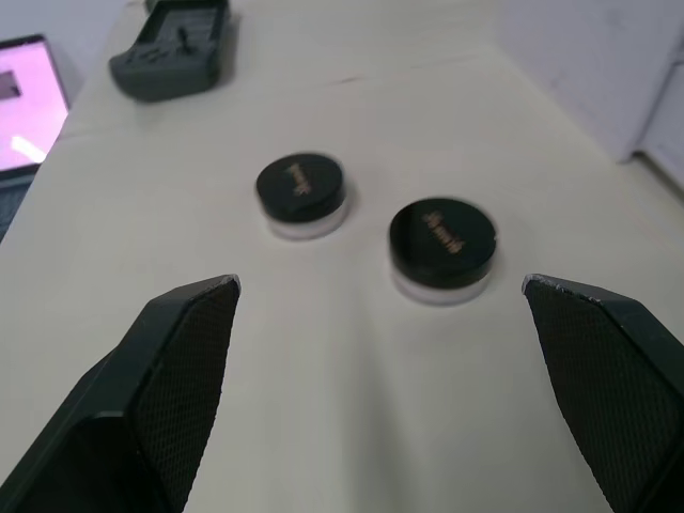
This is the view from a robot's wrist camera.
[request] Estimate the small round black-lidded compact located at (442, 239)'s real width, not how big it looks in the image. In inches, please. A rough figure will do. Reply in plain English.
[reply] The real-world width of the small round black-lidded compact located at (442, 239) is close to 2 in.
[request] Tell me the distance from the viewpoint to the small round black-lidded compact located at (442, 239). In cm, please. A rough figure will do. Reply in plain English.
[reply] The small round black-lidded compact located at (442, 239) is at a depth of 20 cm.
